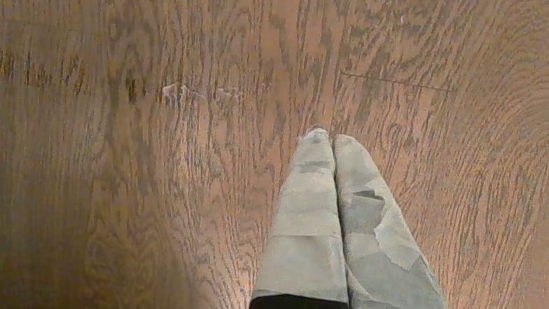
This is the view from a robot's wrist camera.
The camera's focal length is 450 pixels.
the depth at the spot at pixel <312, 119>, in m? The depth is 0.520 m.
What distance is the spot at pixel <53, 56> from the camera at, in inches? Depth: 20.1 in.
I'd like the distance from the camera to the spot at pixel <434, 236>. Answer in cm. That's 54.4 cm.
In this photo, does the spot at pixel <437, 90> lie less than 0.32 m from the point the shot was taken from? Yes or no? No
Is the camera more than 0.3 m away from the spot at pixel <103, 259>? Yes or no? Yes
